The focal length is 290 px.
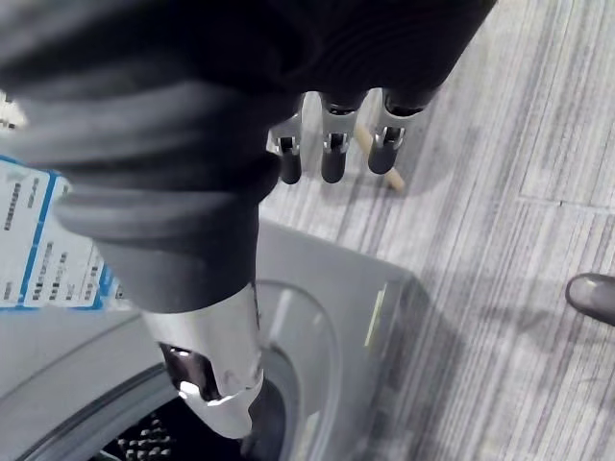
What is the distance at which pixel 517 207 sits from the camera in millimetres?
494

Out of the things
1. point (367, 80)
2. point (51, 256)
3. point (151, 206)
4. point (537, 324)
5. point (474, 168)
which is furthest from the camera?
point (474, 168)

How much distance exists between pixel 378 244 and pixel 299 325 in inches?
14.39

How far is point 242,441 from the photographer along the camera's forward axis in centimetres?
35.1

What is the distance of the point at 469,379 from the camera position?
1.617ft

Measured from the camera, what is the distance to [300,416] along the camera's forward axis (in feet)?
1.204

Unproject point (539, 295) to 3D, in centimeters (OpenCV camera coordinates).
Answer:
(38.1, 8.4, 46.0)

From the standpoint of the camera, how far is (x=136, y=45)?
36 mm

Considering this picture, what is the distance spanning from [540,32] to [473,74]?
12.1 centimetres

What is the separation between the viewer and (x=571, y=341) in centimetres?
43.1

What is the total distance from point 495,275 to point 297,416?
15.60 inches

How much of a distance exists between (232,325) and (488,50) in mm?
743

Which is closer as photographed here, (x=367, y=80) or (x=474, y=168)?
(x=367, y=80)

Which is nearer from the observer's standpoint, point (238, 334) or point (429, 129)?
point (238, 334)

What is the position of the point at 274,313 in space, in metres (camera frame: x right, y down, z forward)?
(-0.023, 0.067, 0.271)

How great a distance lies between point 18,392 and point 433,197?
2.006ft

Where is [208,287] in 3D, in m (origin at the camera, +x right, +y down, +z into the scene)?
(-0.016, 0.008, 0.050)

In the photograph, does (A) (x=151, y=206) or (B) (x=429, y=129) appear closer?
(A) (x=151, y=206)

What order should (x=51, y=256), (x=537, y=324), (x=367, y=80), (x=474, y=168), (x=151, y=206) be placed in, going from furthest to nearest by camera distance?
1. (x=474, y=168)
2. (x=537, y=324)
3. (x=51, y=256)
4. (x=367, y=80)
5. (x=151, y=206)

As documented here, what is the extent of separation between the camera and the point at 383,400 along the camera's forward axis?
0.563 m

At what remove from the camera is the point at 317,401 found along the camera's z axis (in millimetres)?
389

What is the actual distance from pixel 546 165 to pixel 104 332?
0.634 metres

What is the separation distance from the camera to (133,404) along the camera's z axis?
0.183m
